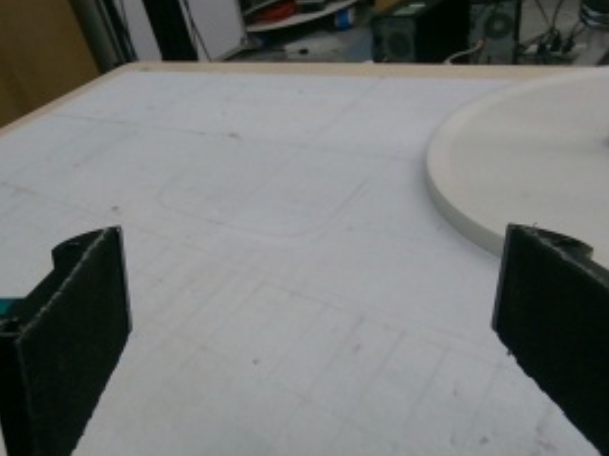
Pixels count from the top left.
additional distance point x=216, y=133 beyond the mat seen at x=257, y=281 (cm) = 17
deeper object, point x=549, y=270 vs point x=68, y=28 = point x=68, y=28
more distant of point x=270, y=391 / point x=380, y=34 = point x=380, y=34
